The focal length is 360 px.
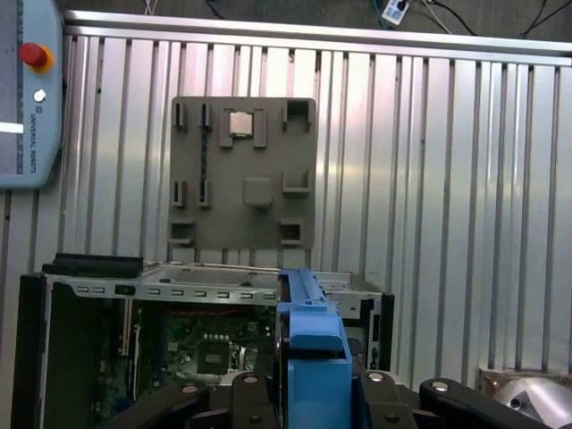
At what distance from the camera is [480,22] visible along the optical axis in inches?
54.84

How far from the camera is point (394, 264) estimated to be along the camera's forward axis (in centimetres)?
51.9

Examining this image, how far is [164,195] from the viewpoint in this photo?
0.52 m

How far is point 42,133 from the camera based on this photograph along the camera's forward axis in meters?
0.48

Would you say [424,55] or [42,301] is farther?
[424,55]

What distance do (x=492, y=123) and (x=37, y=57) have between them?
64.2 centimetres

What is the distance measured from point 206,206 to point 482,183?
403 mm

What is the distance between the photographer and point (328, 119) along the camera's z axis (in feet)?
1.72

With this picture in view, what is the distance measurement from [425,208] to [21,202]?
1.942 ft

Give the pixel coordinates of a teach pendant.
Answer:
(27, 98)

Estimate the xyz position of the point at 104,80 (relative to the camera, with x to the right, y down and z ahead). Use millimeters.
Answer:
(-264, -202, 516)

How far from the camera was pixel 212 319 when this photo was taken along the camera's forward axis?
1.614 ft

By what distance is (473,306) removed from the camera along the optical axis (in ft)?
1.70

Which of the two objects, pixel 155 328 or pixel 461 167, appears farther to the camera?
pixel 461 167

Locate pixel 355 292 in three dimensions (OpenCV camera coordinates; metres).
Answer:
(0.070, 0.072, 0.346)

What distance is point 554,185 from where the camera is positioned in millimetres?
526

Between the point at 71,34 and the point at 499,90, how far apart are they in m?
0.64

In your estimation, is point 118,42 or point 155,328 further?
point 118,42
